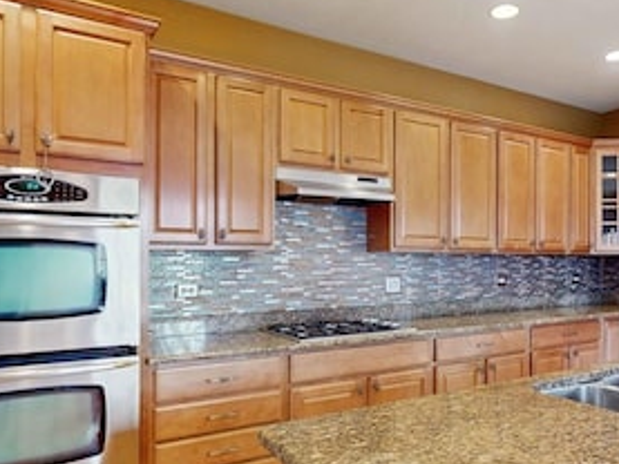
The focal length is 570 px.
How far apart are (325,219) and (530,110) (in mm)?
2172

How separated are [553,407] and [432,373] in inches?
73.2

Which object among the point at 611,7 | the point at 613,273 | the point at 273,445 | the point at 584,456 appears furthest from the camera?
the point at 613,273

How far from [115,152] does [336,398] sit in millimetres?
1532

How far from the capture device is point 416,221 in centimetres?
356

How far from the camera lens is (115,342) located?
93.1 inches

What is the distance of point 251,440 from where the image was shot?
2.64 metres

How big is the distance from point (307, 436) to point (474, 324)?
2481 mm

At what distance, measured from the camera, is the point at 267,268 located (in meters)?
3.37

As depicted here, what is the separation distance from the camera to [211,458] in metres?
2.56

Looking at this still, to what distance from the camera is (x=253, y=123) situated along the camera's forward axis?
10.1ft

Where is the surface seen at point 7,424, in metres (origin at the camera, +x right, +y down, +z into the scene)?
(-1.06, 0.70, 2.20)

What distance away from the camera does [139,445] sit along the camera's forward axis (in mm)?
2424

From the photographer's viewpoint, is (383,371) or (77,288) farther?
(383,371)

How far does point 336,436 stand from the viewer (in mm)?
1221

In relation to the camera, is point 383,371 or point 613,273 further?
point 613,273

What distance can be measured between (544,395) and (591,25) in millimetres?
2548

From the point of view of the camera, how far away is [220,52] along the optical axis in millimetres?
3325

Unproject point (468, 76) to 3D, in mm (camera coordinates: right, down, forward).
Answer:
(1215, -1156, 4179)

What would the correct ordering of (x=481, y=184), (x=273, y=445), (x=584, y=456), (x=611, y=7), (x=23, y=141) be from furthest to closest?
1. (x=481, y=184)
2. (x=611, y=7)
3. (x=23, y=141)
4. (x=273, y=445)
5. (x=584, y=456)

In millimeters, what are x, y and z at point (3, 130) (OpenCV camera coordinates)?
(-1071, -358, 2265)

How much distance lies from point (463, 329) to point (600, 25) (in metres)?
1.94

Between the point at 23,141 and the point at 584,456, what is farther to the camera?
the point at 23,141
